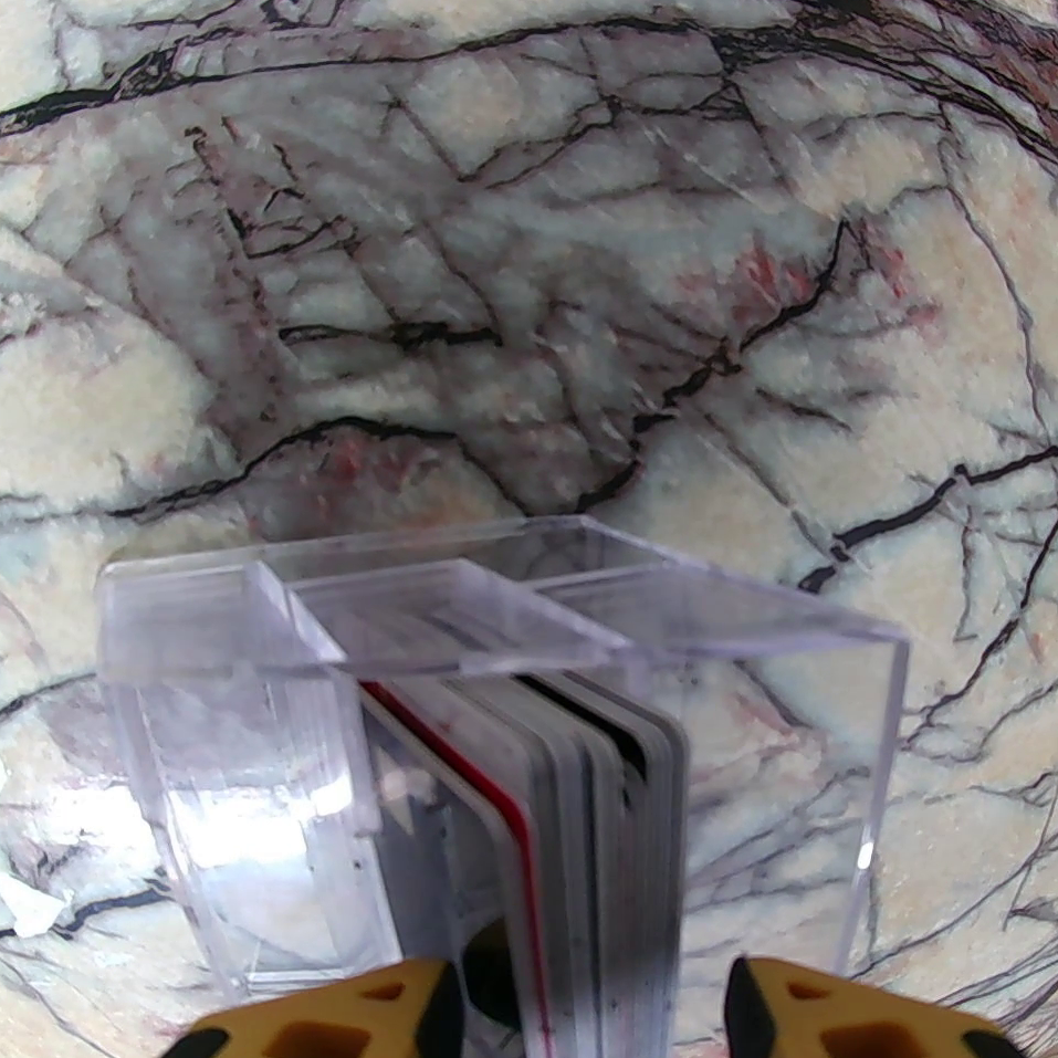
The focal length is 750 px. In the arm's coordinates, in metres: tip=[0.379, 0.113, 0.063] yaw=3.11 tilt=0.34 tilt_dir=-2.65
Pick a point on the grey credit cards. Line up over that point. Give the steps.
Grey credit cards: pixel (605, 792)
Where the gripper would land: (619, 934)
Error right in the image: about -0.003 m
Error up in the image: about 0.028 m
Image right, in the arm's axes = (cos(yaw), sin(yaw)) = (cos(3.11), sin(3.11)) = (-1.000, 0.032)
Image up, in the arm's axes = (-sin(yaw), cos(yaw)) = (-0.032, -1.000)
Move = error right * image right + error up * image up = -0.003 * (-1.000, 0.032) + 0.028 * (-0.032, -1.000) = (0.002, -0.028) m
Target = tip + move = (0.379, 0.113) + (0.002, -0.028) = (0.381, 0.085) m
Length of the move = sqrt(0.002^2 + (-0.028)^2) = 0.028 m
Already lined up (within 0.02 m)? 0.028 >= 0.02, so no
